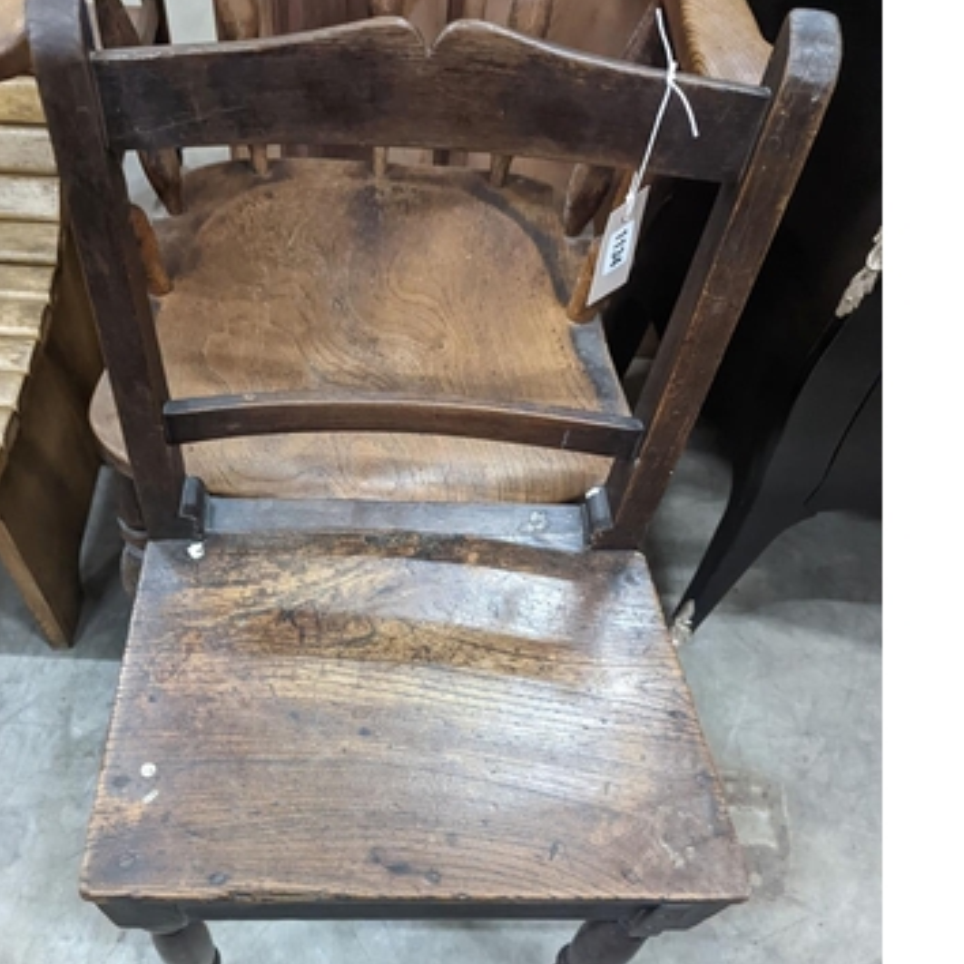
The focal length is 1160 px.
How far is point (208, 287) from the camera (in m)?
0.898
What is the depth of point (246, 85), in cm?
58.0
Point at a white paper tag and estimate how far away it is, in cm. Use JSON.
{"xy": [616, 249], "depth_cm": 74.3}
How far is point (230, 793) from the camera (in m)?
0.724
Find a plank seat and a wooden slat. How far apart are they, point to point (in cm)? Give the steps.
Plank seat: at (404, 736), depth ~ 74.6 cm
Wooden slat: at (423, 96), depth ~ 58.5 cm
Offset across the image ~ 33.4 cm
Depth offset = 74.6 - 58.5 = 16.1 cm
Distance = sqrt(offset across the image**2 + depth offset**2) = sqrt(33.4**2 + 16.1**2) = 37.1 cm
